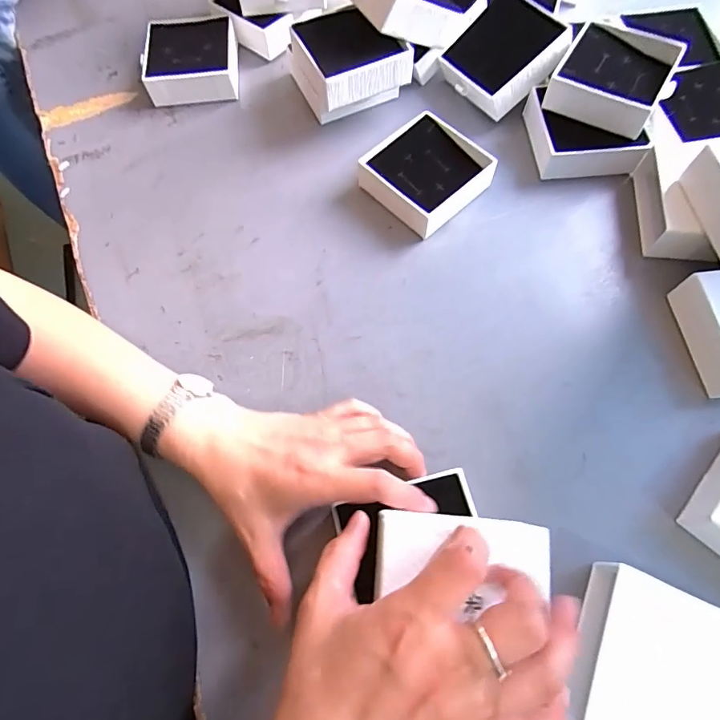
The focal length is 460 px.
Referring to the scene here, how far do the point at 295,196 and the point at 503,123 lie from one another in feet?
0.734

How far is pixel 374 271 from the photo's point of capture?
0.402 m

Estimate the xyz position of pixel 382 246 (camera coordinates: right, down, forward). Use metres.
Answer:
(0.021, -0.103, 0.413)

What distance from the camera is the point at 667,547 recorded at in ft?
1.021

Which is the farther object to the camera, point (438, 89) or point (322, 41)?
point (438, 89)

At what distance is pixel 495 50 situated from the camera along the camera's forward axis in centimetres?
49.4

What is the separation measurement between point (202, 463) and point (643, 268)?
0.391 m

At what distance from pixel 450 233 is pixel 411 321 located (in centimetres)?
9.7

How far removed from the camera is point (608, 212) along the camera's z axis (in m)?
0.420

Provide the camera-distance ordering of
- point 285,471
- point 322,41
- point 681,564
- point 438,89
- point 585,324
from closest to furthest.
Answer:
1. point 285,471
2. point 681,564
3. point 585,324
4. point 322,41
5. point 438,89

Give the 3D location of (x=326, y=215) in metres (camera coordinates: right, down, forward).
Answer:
(-0.031, -0.135, 0.427)

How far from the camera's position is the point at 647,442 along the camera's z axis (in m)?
0.339

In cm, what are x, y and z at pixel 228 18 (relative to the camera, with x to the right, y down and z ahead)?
(-14.0, -36.3, 48.5)

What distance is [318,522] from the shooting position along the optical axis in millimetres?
322

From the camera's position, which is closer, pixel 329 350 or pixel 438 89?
pixel 329 350

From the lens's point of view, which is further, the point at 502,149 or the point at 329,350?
the point at 502,149

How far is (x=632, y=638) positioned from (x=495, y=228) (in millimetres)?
320

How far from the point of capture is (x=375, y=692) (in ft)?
0.615

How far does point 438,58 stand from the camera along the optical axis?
1.514ft

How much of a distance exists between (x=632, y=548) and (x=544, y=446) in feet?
0.278

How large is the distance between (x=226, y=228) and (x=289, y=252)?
2.72 inches

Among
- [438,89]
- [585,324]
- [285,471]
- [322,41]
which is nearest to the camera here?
[285,471]

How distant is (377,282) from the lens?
0.395 m
